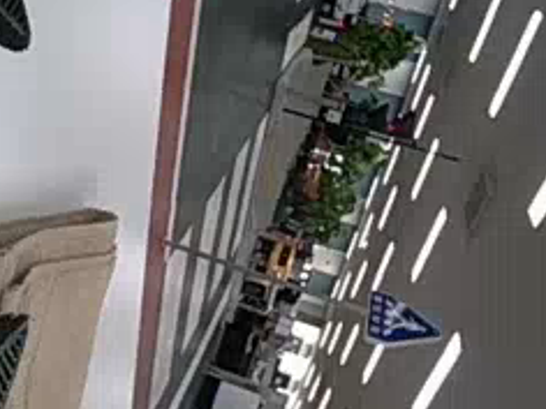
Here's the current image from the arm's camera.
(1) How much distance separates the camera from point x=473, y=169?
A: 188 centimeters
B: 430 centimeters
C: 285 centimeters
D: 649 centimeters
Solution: D: 649 centimeters
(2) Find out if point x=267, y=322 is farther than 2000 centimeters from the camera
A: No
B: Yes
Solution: A: No
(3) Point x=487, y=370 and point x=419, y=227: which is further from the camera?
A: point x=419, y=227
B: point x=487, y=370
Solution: A: point x=419, y=227
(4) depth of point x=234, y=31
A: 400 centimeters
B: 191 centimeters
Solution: A: 400 centimeters
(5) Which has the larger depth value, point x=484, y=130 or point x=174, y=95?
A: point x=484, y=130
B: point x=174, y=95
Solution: A: point x=484, y=130
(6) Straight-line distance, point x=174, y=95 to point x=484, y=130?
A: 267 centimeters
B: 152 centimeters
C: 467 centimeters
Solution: C: 467 centimeters
